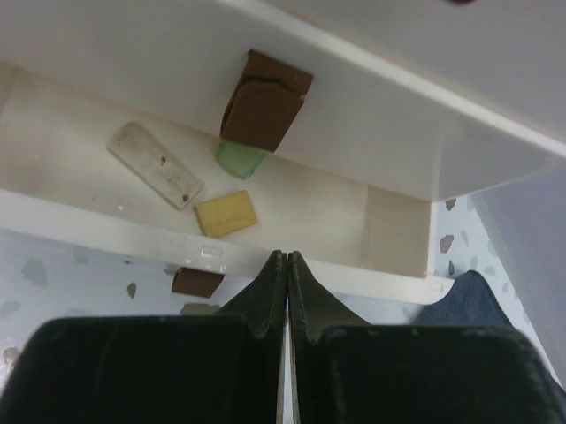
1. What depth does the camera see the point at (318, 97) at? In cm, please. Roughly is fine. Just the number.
12
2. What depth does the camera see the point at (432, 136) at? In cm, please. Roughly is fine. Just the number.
13
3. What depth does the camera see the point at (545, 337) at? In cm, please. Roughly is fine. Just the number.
32
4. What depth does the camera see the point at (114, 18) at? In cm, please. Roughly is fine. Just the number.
10
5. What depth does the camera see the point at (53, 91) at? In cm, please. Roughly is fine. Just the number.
20
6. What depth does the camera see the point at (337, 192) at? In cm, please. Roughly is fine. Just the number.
26
